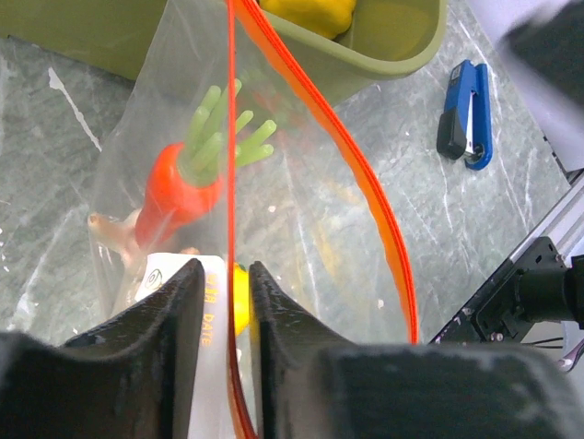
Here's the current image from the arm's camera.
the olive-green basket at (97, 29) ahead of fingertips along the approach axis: 19.8 centimeters
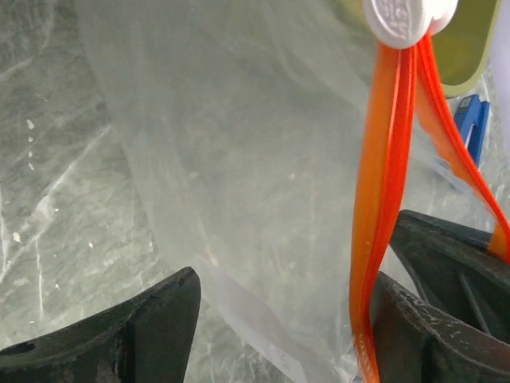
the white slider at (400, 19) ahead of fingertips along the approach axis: 2.4 centimeters
